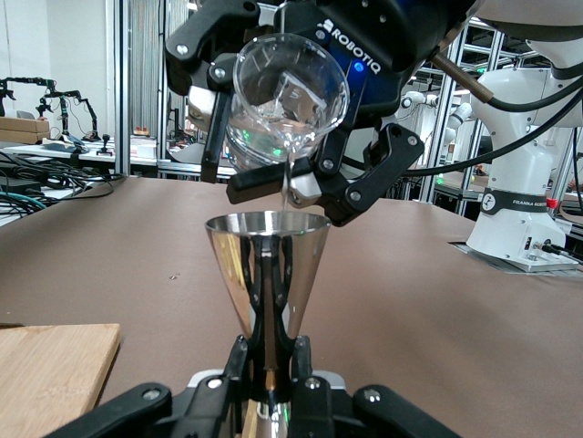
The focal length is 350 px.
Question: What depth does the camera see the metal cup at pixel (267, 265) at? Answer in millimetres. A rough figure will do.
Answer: 118 mm

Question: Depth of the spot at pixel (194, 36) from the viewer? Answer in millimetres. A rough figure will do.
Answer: 191 mm

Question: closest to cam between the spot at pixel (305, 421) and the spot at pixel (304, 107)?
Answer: The spot at pixel (305, 421)

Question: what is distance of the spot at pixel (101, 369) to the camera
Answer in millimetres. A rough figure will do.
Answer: 282 mm

